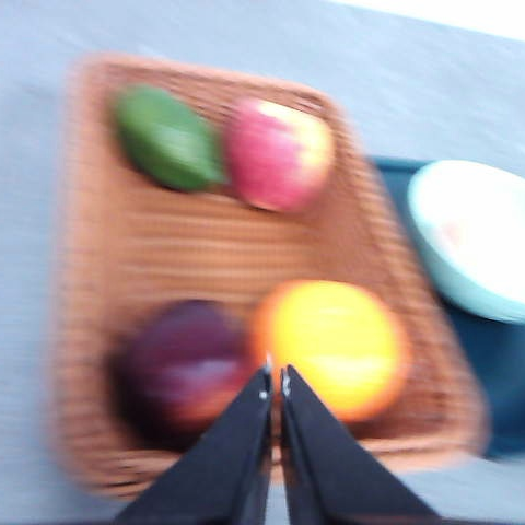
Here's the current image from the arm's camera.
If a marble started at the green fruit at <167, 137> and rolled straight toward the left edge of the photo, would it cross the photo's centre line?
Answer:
no
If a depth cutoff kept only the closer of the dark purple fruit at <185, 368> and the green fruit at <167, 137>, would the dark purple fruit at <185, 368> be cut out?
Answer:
no
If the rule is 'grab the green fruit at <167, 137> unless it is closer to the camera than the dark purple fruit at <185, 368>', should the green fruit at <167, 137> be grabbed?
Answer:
yes
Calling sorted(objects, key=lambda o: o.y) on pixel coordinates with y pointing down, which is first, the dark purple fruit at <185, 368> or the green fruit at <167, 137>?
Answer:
the green fruit
